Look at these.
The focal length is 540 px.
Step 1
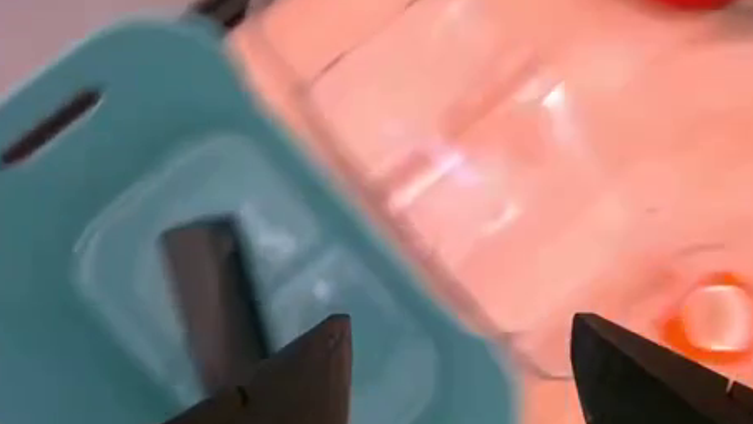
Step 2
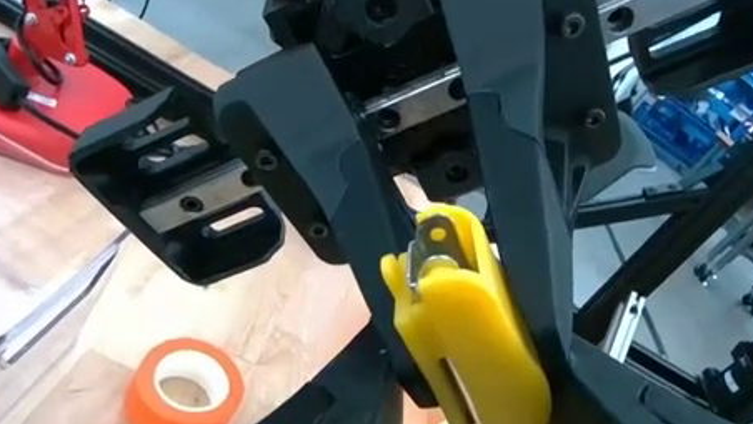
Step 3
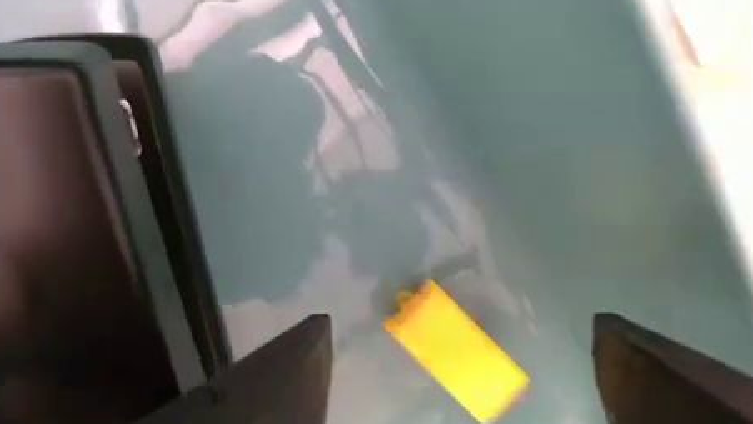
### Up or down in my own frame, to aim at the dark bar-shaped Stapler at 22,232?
To aim directly at the dark bar-shaped Stapler at 22,232, the end effector must shift, in its own camera frame, up.

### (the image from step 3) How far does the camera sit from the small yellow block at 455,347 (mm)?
The small yellow block at 455,347 lies at roughly 147 millimeters from the camera.

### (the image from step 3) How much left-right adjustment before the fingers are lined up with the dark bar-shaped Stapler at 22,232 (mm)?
The lateral shift required before the jaws line up with the dark bar-shaped Stapler at 22,232 is 62 millimeters to the left.

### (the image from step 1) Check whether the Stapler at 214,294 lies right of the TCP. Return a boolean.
False

